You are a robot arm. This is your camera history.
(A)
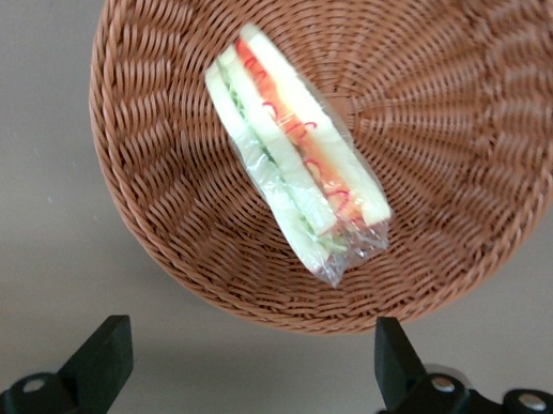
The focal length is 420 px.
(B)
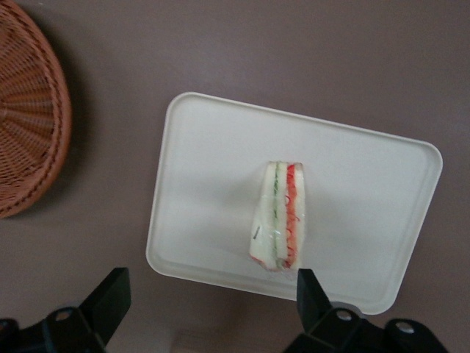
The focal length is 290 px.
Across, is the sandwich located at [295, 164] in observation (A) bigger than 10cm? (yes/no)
No.
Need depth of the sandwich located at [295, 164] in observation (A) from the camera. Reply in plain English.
About 20.4cm.
